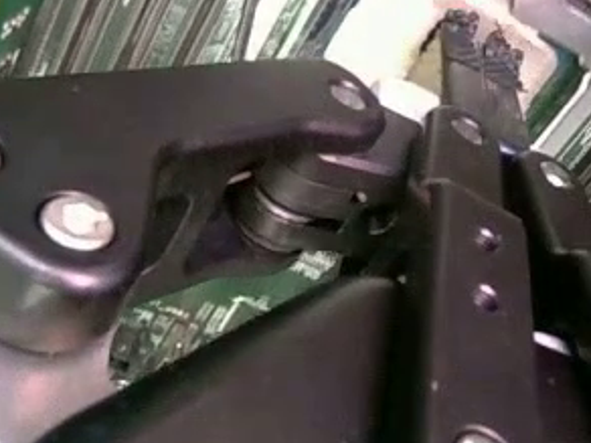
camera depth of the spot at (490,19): 155 millimetres
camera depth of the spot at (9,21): 152 millimetres
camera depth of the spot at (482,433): 66 millimetres
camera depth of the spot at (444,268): 83 millimetres
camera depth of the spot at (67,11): 168 millimetres
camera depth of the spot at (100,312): 73 millimetres
